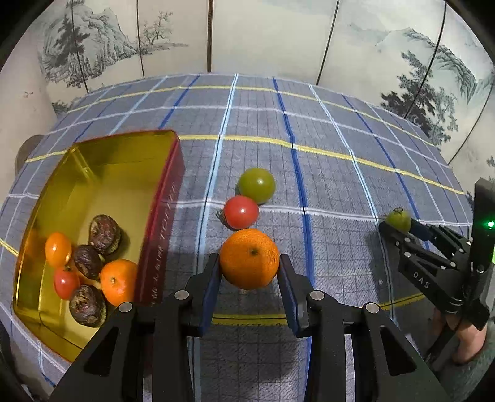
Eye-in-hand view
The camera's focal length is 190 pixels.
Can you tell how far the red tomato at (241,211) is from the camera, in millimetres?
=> I'd estimate 162 millimetres.
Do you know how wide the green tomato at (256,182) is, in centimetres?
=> Around 3.5 centimetres across.
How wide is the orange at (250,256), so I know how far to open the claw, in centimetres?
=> Close to 3.4 centimetres.
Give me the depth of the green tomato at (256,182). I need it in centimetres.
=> 17.4 centimetres or so.
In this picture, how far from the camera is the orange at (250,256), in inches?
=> Close to 4.0 inches.
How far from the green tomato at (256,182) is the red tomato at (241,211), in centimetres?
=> Roughly 3.2 centimetres in a straight line.
